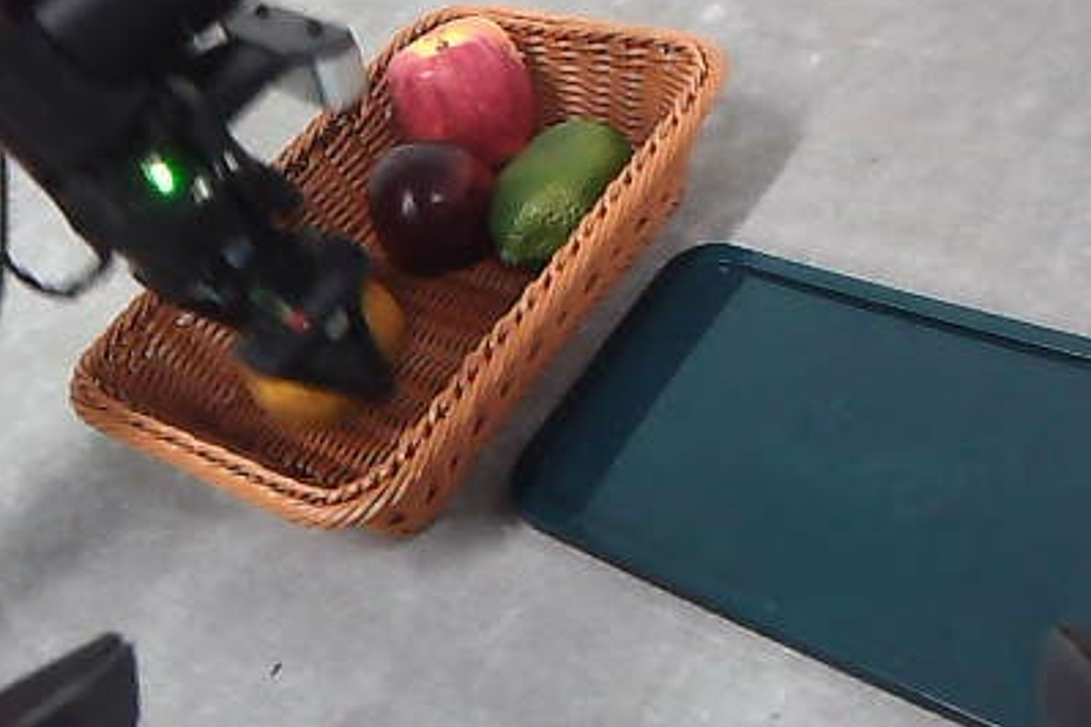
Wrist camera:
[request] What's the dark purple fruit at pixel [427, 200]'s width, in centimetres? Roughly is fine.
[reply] Approximately 5 cm.
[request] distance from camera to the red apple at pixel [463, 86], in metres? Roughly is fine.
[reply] Approximately 0.58 m.
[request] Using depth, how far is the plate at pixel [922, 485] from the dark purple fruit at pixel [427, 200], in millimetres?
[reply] Approximately 245 mm.
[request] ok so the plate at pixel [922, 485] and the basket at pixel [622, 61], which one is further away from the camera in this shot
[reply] The basket.
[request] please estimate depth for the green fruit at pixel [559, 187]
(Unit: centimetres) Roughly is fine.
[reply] Approximately 53 cm.
